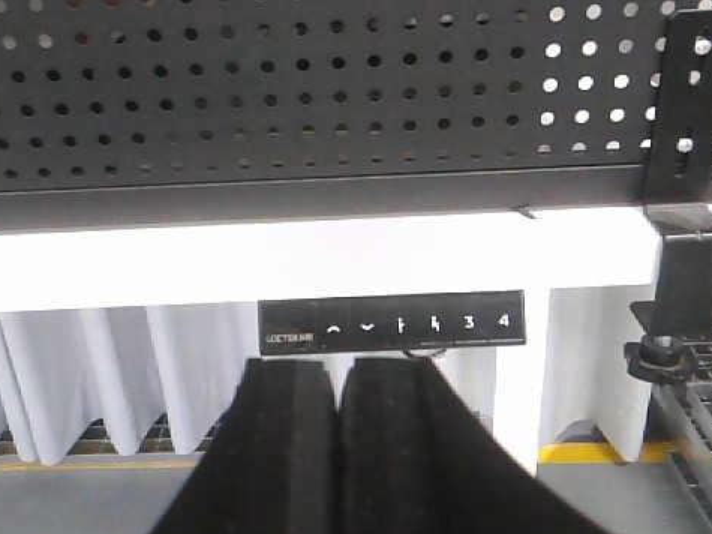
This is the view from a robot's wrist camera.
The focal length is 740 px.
Question: From the camera's point of view, how much farther is the surface at 592,464 than the surface at 648,63, in cm?
Answer: 102.9

Question: Is the surface at 233,165 less than 83 centimetres out from the lens?
Answer: yes

Question: what's the real distance the surface at 630,126 to the surface at 648,63
I need it in cm.
Answer: 3.0

Question: the depth at the surface at 303,327, in cm?
Answer: 36.5

Question: How far is the surface at 415,203 located from the surface at 233,165, in cm?
Answer: 9.3

